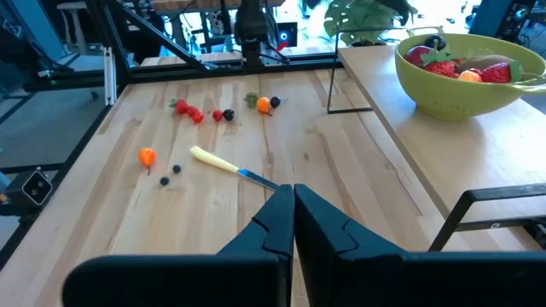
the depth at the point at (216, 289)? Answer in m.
about 0.034 meters
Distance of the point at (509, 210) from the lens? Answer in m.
about 0.230 meters
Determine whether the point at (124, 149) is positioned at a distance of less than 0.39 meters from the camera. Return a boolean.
false
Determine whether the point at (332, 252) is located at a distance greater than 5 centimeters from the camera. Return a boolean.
true
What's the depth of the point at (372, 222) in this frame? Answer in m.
about 0.403 meters
